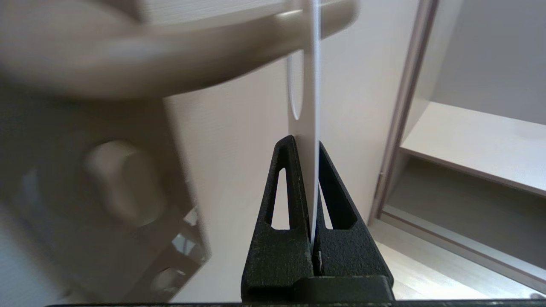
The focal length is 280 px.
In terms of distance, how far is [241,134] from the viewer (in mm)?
277

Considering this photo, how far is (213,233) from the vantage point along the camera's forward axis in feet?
0.944

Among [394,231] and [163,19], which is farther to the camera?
[394,231]

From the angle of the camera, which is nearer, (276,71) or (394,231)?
(276,71)

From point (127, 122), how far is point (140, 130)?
11 mm

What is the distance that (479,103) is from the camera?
1104mm

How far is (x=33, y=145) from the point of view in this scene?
0.129 m

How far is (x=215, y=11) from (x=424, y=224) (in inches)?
46.35

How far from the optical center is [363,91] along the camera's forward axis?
0.578 metres

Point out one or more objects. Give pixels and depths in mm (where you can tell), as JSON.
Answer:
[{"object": "handle", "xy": [179, 51], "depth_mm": 97}, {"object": "sign", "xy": [310, 106]}]

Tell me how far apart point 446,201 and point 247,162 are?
3.891 feet

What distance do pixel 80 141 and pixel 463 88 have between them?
1331 millimetres

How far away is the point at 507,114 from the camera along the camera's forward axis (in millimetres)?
1064

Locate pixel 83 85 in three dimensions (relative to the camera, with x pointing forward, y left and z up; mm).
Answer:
(100, 69, 26)

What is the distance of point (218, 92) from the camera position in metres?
0.232

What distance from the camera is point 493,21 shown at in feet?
3.147

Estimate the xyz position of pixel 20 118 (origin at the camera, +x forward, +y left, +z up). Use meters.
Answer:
(0.122, 0.112, 0.017)

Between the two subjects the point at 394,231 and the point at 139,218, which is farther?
the point at 394,231
